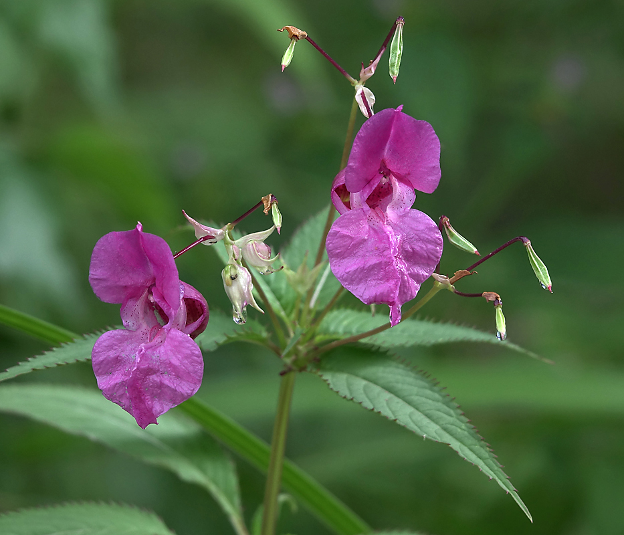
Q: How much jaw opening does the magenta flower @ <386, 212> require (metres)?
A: That'd be about 0.019 m.
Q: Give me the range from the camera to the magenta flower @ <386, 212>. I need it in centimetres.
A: About 18.2 cm from the camera.
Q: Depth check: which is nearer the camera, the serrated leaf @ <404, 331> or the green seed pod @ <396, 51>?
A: Going with the green seed pod.
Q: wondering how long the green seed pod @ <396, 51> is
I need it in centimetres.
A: Approximately 1.2 cm.
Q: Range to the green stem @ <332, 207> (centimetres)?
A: The depth is 20.5 cm.
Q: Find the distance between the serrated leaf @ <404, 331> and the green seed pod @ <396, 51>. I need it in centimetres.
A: My estimate is 6.1 cm.
